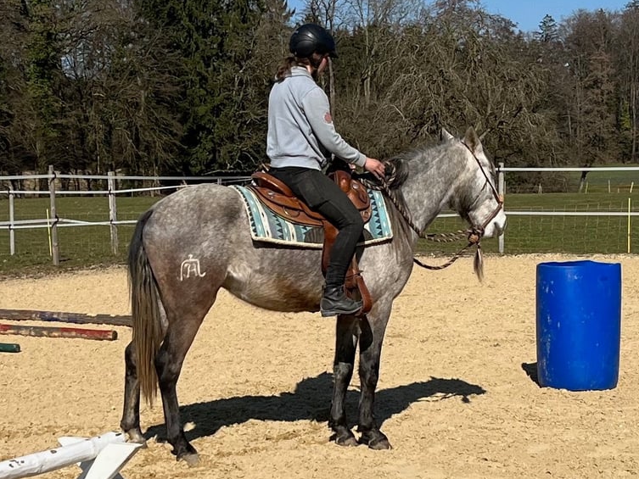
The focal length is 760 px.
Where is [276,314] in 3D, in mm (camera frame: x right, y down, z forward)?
(-564, 973, 9899)

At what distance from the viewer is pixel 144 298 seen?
4.89m

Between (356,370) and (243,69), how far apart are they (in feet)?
114

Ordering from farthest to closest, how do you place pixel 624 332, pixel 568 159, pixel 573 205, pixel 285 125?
pixel 568 159 → pixel 573 205 → pixel 624 332 → pixel 285 125

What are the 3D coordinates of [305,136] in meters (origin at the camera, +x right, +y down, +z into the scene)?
(-0.09, -0.68, 4.98)

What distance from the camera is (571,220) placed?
2409cm

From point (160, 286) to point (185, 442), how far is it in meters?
1.03

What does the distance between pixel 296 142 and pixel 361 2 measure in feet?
135

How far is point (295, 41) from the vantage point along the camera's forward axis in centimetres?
501

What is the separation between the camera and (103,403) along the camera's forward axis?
6238 mm

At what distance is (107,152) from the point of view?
40.9 metres

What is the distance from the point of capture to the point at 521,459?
4.85 metres

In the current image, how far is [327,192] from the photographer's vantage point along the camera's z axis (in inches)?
195

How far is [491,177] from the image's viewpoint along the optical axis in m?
5.79

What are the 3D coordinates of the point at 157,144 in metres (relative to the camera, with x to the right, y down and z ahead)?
(-8.42, -4.94, 39.45)

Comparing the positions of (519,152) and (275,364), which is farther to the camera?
(519,152)

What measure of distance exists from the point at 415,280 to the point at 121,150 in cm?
3089

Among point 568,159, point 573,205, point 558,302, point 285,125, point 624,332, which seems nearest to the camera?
point 285,125

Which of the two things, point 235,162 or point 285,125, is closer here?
point 285,125

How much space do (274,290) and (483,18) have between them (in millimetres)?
27186

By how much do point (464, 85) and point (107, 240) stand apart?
15.1 meters

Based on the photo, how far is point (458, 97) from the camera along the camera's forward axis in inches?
1120

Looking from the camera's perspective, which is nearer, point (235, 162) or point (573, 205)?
point (573, 205)
